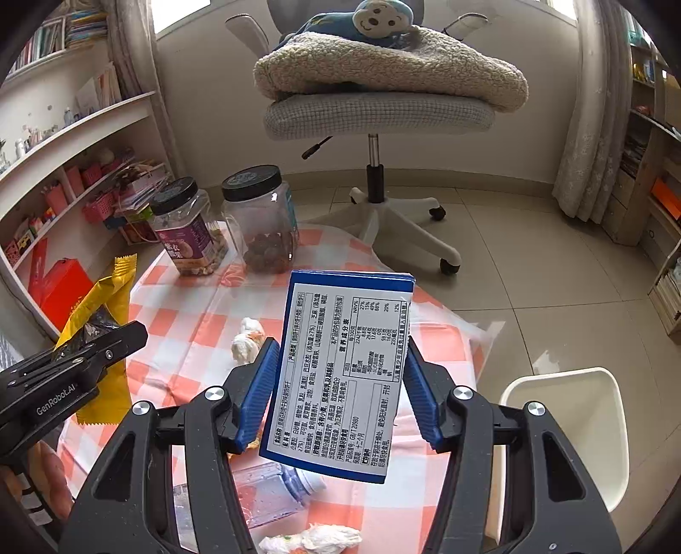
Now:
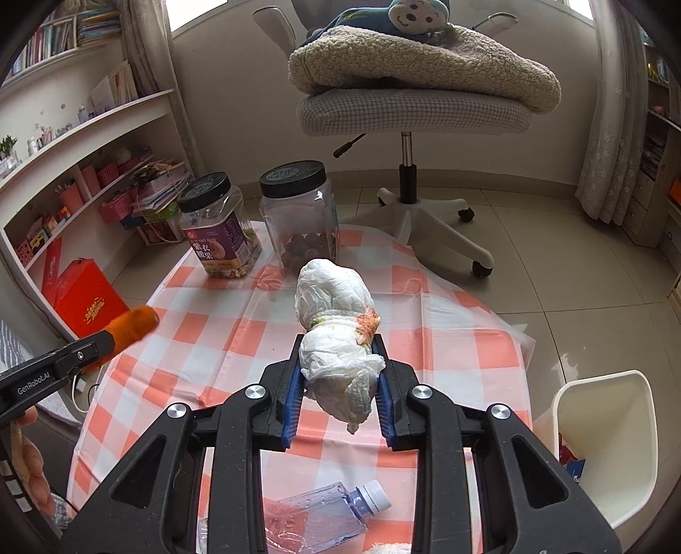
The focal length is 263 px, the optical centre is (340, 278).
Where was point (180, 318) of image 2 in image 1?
[153, 313]
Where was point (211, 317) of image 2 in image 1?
[180, 312]
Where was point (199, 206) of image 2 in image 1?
[170, 209]
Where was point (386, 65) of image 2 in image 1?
[344, 70]
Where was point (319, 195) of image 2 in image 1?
[274, 197]
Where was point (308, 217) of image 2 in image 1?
[267, 218]
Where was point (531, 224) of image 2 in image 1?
[504, 222]
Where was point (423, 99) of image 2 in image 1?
[378, 102]
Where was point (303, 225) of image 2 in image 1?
[263, 226]
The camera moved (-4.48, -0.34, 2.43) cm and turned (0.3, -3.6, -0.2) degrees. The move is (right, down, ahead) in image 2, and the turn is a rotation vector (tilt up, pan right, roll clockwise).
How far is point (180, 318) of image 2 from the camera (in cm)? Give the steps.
Match in image 1: (153, 313)
Lens distortion: too large to triangulate
Depth by eye ~ 38.6 cm
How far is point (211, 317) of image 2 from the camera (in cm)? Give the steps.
Match in image 1: (180, 312)
Lens distortion: too large to triangulate
Depth by eye ~ 37.9 cm
